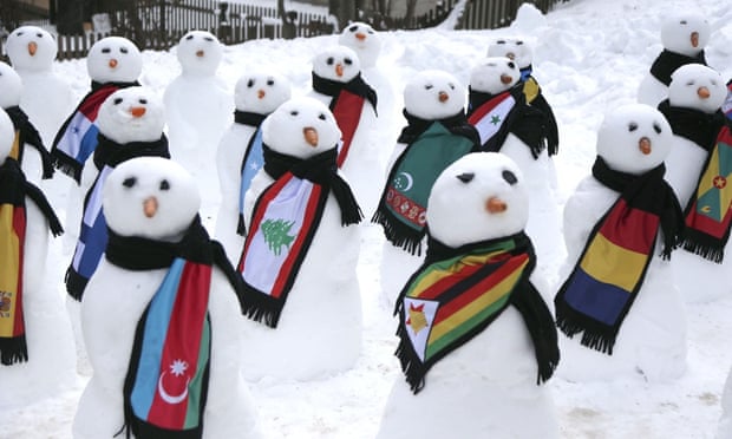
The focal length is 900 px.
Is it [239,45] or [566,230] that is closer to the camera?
[566,230]

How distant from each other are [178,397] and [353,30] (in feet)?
19.5

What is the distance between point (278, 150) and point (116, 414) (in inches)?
76.8

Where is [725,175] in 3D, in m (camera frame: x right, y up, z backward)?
(2.52, 0.31, -6.28)

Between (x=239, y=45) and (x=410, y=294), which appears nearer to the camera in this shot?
(x=410, y=294)

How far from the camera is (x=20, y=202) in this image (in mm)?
4816

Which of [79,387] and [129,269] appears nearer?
[129,269]

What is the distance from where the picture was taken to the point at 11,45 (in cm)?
806

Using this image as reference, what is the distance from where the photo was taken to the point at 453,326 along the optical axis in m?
3.92

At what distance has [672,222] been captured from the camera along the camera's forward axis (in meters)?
5.18

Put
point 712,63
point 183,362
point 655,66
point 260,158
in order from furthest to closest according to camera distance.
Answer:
point 712,63 > point 655,66 > point 260,158 > point 183,362

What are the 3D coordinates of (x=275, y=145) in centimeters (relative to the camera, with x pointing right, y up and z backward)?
(-53, 44, -530)

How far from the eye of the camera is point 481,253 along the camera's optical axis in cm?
394

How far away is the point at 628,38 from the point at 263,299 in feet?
28.6

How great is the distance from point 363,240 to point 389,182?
144 cm

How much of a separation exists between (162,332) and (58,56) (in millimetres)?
9210

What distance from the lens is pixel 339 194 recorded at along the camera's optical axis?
203 inches

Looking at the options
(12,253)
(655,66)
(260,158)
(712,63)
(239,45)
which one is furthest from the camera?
(239,45)

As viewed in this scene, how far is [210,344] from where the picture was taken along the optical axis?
12.9ft

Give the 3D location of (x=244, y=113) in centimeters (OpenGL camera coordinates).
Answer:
(-92, 80, -678)

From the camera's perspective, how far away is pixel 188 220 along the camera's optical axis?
393 cm

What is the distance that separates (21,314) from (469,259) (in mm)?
2570

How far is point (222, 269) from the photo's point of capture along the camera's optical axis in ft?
13.0
